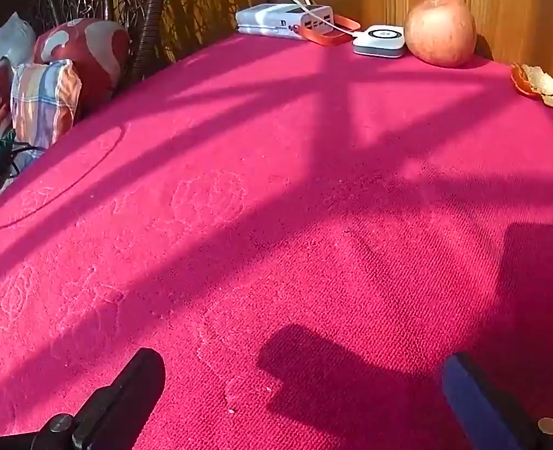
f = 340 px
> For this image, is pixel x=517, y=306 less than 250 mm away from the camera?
Yes
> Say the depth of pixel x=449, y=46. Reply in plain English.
263 mm, roughly.
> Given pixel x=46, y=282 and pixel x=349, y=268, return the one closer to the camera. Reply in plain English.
Pretty sure it's pixel x=349, y=268.
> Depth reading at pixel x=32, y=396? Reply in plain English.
I'd estimate 136 mm.
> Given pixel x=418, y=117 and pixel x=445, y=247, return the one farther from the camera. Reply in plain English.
Pixel x=418, y=117, it's more distant.
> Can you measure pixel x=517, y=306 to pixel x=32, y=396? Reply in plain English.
Approximately 260 mm.
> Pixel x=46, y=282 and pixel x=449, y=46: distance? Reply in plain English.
Somewhere around 396 mm.
